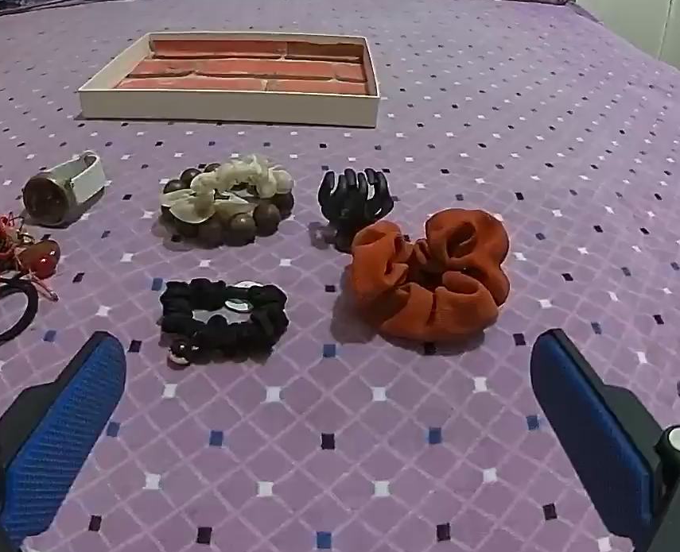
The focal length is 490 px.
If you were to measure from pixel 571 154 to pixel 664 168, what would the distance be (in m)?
0.117

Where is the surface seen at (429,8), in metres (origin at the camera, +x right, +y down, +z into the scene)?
(0.212, -0.602, 0.988)

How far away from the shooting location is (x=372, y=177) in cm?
31.6

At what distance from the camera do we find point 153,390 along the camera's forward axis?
23.4 cm

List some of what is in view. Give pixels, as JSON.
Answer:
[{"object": "black scrunchie", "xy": [225, 313]}]

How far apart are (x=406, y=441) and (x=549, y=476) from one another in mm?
74

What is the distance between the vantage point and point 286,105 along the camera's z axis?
18.51 inches

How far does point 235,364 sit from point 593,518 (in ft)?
0.648

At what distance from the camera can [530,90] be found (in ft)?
1.948

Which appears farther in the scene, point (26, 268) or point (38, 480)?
point (26, 268)

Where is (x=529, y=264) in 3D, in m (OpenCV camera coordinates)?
(0.128, -0.005, 0.317)

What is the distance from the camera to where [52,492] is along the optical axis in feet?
0.238

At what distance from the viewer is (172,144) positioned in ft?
1.424

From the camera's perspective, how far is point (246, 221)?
0.321 m

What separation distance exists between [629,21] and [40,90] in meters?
1.638

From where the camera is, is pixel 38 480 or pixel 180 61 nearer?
pixel 38 480

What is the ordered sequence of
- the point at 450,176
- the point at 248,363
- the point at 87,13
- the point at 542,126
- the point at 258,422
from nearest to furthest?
1. the point at 258,422
2. the point at 248,363
3. the point at 450,176
4. the point at 542,126
5. the point at 87,13

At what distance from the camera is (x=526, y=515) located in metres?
0.199
